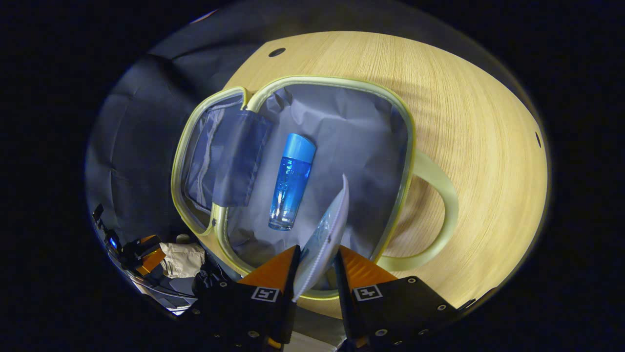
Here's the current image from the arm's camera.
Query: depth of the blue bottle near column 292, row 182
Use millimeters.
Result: It's roughly 210 mm from the lens.
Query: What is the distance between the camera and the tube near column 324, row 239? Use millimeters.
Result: It's roughly 101 mm from the lens.
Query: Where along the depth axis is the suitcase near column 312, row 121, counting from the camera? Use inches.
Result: Looks like 9.0 in.
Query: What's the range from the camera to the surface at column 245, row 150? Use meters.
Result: The surface at column 245, row 150 sits about 0.214 m away.
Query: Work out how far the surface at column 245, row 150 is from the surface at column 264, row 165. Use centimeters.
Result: Roughly 4.4 cm in a straight line.
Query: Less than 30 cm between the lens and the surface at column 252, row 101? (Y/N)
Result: Y.
